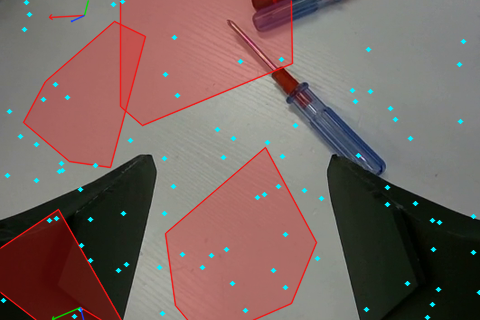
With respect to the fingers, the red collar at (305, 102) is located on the right.
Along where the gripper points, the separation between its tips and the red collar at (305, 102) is 4.6 inches.
